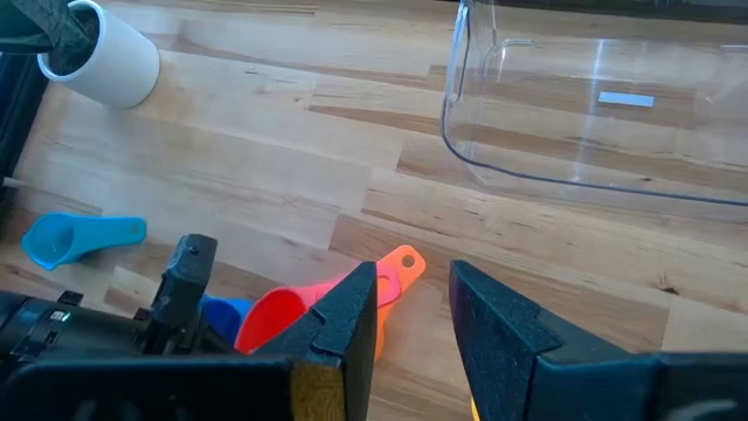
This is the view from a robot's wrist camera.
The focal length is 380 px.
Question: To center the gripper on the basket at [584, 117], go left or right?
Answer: The answer is right.

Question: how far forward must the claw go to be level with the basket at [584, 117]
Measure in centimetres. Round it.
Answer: Roughly 24 centimetres.

